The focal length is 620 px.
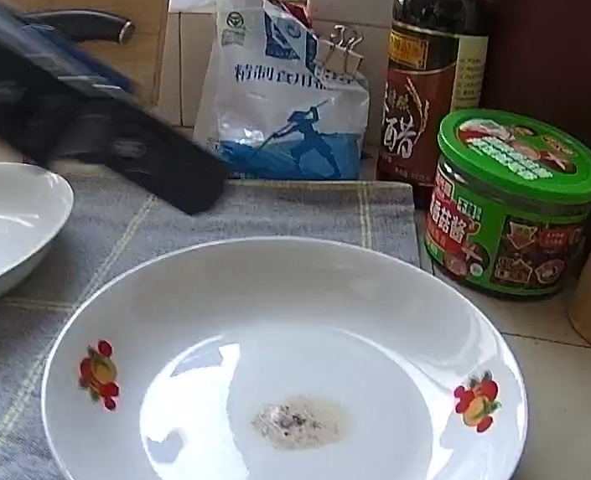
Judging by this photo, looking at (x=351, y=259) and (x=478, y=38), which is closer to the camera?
(x=351, y=259)

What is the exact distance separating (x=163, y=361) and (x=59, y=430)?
0.075m

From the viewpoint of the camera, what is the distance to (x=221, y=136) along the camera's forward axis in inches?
17.75

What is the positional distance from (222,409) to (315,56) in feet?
0.955

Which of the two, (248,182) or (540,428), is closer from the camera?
(540,428)

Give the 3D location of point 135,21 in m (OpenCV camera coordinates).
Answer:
(-0.113, -0.168, 0.437)

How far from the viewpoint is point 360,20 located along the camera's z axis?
0.492 m

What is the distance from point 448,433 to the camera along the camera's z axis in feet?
0.748

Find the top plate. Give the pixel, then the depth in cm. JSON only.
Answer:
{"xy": [285, 398], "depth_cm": 25.3}

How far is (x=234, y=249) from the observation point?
0.964ft

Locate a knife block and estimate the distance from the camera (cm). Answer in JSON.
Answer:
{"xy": [570, 4], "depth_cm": 36.1}

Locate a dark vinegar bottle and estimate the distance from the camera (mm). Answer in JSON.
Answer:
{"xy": [436, 38], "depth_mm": 379}

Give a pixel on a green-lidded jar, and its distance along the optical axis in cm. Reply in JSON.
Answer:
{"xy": [511, 205], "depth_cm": 31.8}

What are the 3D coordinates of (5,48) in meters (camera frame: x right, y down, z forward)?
(-0.054, -0.040, 0.108)

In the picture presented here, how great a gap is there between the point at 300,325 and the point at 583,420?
14.3 cm

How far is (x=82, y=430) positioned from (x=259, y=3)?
35.0 centimetres

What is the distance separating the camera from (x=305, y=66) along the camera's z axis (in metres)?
0.449

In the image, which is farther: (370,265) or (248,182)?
(248,182)

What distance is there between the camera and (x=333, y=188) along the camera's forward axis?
0.418 meters

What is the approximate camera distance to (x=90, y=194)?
0.424m

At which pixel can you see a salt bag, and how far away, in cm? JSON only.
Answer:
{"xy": [285, 88], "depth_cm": 43.8}

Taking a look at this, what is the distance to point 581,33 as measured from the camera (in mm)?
368
